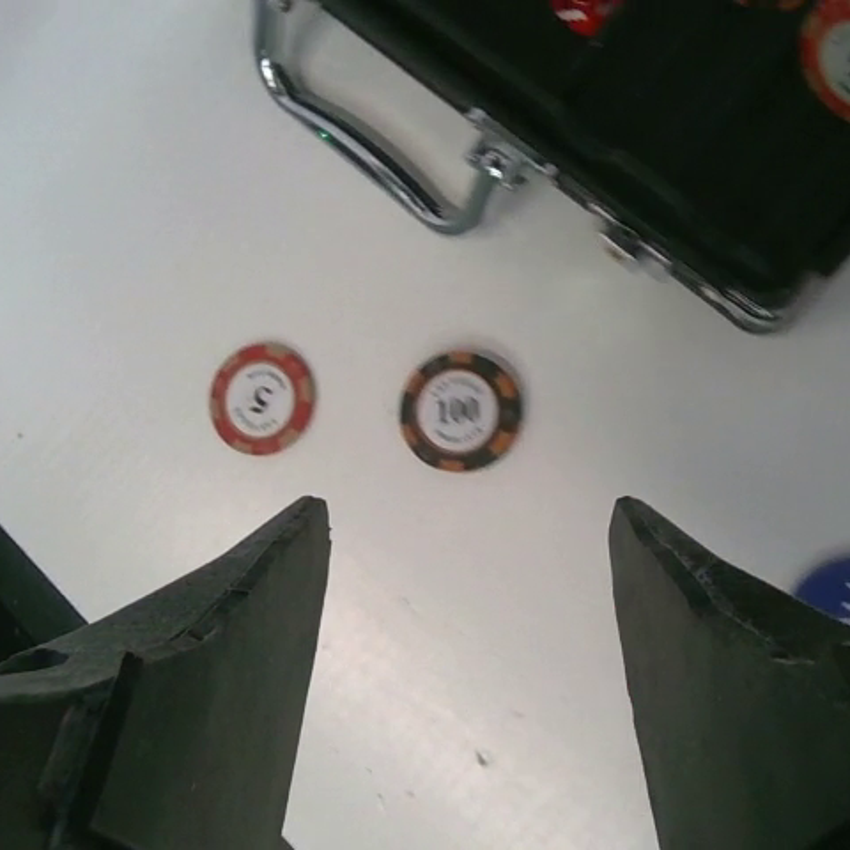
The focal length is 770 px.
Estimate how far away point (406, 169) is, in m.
0.270
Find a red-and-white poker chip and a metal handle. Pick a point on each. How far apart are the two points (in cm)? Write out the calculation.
Red-and-white poker chip: pixel (264, 379), depth: about 27.6 cm
Metal handle: pixel (494, 158), depth: about 23.3 cm
Difference in the image plane: about 10.5 cm
Depth difference = 27.6 - 23.3 = 4.3 cm
Distance = sqrt(difference in the image plane^2 + depth difference^2) = sqrt(10.5^2 + 4.3^2) = 11.3 cm
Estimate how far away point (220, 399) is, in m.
0.279
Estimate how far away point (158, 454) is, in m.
0.284
